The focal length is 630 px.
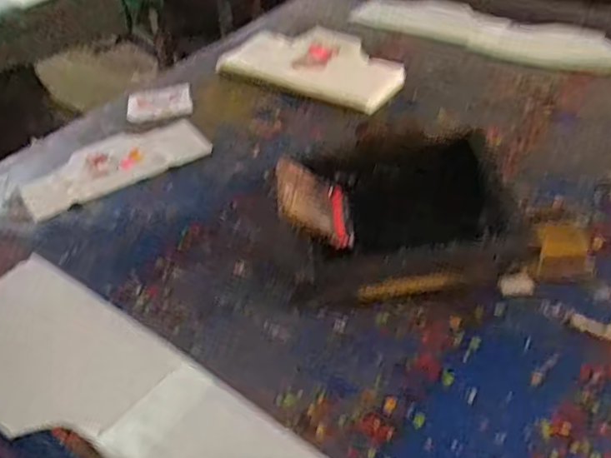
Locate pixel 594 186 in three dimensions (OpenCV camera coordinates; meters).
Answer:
(0.391, -0.057, 0.862)

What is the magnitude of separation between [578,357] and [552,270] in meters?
0.12

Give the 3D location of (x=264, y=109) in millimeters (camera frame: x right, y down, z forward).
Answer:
(-69, -201, 1048)

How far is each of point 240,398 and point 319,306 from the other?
14.4 cm

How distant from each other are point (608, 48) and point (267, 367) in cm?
92.8

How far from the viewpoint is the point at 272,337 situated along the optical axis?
684 mm

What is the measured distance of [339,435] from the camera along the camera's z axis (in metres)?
0.59

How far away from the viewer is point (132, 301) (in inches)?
28.92

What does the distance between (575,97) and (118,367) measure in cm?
83.7

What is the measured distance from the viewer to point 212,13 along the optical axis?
255.0cm

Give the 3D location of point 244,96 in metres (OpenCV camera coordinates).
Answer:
(-0.106, -0.232, 1.088)

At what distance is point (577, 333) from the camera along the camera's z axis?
0.68 metres

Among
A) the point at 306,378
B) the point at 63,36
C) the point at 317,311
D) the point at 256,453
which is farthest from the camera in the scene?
the point at 63,36

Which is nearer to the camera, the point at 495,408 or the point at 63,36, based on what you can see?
the point at 495,408

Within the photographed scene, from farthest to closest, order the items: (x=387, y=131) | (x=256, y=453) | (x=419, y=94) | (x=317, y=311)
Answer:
(x=419, y=94) > (x=387, y=131) > (x=317, y=311) > (x=256, y=453)

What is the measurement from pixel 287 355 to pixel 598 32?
994mm

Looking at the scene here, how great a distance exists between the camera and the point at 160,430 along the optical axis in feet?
1.98

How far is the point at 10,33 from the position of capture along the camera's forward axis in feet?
5.28

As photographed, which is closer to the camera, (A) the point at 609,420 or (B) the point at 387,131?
(A) the point at 609,420

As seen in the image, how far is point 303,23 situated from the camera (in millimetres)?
1327

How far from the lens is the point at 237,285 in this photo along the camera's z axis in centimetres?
75.0

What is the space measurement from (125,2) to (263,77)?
3.319 feet
